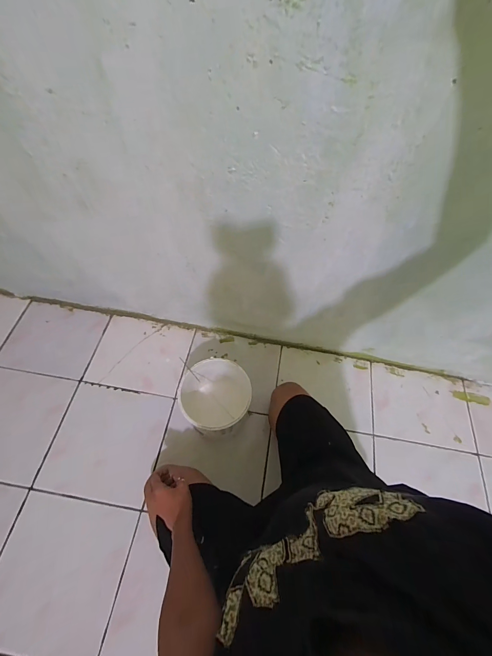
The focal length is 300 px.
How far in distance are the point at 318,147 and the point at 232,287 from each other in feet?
1.40

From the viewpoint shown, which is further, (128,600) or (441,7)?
(128,600)

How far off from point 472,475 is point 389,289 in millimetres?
601

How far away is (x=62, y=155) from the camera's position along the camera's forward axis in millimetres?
559

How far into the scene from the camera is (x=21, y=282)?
39.73 inches

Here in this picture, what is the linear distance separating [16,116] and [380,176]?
24.14 inches

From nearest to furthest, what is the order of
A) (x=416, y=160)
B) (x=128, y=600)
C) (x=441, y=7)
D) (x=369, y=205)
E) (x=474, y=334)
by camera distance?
(x=441, y=7), (x=416, y=160), (x=369, y=205), (x=128, y=600), (x=474, y=334)

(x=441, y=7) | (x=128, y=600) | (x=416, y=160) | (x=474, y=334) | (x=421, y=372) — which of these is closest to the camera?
(x=441, y=7)

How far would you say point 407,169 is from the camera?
464mm

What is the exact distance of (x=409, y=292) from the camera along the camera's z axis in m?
0.71

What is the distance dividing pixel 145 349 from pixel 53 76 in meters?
0.73

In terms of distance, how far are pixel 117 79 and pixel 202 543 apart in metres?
0.78

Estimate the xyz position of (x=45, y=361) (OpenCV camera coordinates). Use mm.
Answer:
(-672, 111, 1017)

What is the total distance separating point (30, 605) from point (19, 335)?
2.463ft

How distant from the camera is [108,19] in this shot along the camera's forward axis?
376 millimetres

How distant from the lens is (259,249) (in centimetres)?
68.5

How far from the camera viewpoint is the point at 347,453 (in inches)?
25.44

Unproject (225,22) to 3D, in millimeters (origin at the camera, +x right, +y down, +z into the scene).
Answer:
(-25, -364, 363)

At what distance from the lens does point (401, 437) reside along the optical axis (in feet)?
2.90

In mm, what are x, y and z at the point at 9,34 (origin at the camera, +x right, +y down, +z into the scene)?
(-318, -396, 409)

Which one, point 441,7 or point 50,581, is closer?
point 441,7

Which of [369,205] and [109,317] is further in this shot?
[109,317]

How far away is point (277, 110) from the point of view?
430 millimetres
